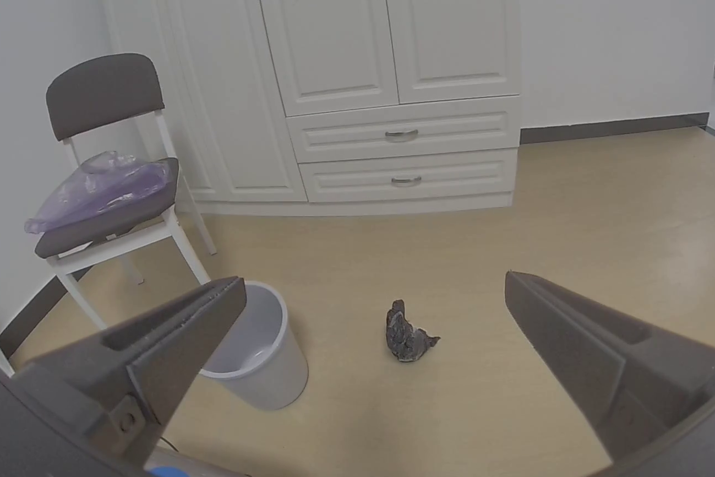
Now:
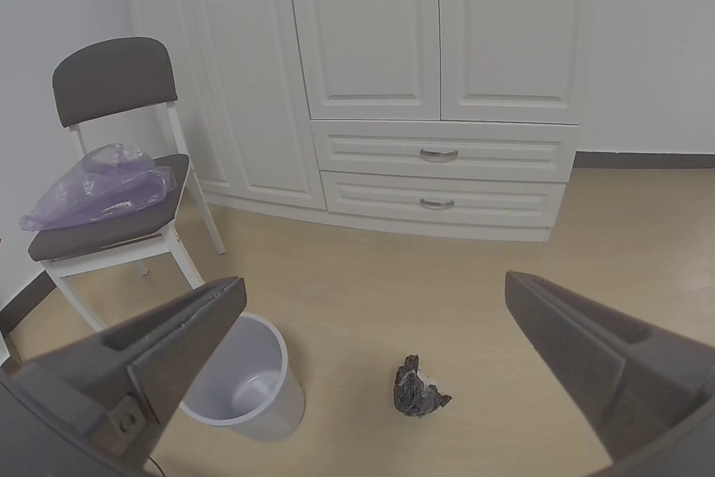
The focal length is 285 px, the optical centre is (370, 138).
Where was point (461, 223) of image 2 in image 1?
[431, 197]
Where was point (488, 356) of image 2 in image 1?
[469, 305]
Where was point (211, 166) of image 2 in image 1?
[196, 175]
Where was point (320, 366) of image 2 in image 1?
[317, 335]
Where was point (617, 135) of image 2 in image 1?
[568, 108]
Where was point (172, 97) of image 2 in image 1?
[159, 106]
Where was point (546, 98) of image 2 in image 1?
[488, 75]
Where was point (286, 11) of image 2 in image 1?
[258, 23]
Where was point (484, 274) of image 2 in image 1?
[456, 238]
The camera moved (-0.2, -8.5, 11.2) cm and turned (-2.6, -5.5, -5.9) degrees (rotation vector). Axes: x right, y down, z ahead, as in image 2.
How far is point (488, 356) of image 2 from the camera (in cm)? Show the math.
Same point in image 1: (469, 305)
Lens distortion: too large to triangulate
Depth by eye ≈ 56.2 cm
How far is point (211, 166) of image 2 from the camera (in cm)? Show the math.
Same point in image 1: (196, 175)
Lens distortion: too large to triangulate
Depth by eye ≈ 112.3 cm
